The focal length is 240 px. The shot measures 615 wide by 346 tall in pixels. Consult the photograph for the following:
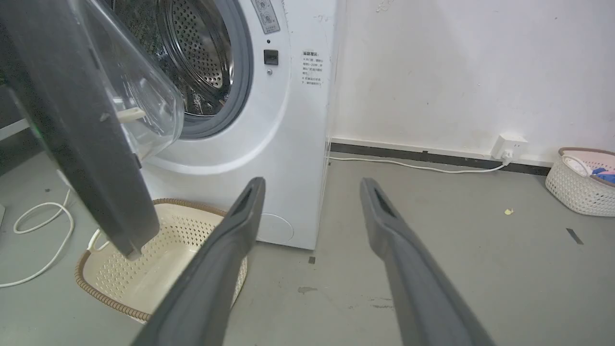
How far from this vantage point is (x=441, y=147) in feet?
3.12

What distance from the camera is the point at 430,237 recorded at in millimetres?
695

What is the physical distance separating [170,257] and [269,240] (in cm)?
26.4

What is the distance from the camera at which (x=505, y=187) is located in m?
0.88

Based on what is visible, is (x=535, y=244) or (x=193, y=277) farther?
(x=535, y=244)

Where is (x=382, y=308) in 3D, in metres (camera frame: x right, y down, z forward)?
(0.174, 0.315, 0.533)

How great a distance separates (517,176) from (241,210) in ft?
4.05

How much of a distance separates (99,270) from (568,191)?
4.594ft

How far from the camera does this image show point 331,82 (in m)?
0.36

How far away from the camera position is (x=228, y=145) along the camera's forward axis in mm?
480

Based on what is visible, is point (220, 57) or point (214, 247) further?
point (220, 57)

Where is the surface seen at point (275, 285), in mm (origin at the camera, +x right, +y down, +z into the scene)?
(-75, 278, 570)

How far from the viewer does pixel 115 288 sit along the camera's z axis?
49.6cm

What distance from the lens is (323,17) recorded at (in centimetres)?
30.9

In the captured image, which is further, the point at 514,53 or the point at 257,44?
the point at 514,53

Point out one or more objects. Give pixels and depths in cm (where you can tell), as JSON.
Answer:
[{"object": "cream basket", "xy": [187, 226], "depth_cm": 59.9}, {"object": "white basket", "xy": [571, 185]}]

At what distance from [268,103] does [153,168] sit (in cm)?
33.4

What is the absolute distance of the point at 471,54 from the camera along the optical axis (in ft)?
2.48
